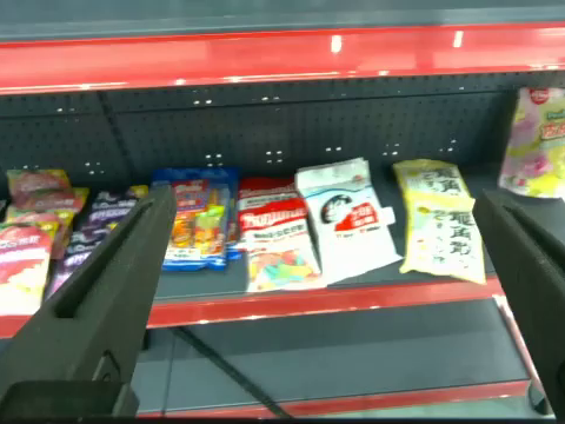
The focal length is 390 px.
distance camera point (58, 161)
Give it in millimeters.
It's about 755mm away.
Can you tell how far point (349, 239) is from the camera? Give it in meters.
Estimated at 0.640m.
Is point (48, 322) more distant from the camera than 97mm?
no
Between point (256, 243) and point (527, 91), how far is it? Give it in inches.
Best guess: 22.0in.
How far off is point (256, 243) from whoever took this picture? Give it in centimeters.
Somewhere near 64.1cm.
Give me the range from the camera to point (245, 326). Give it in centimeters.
I'd say 97.2cm.
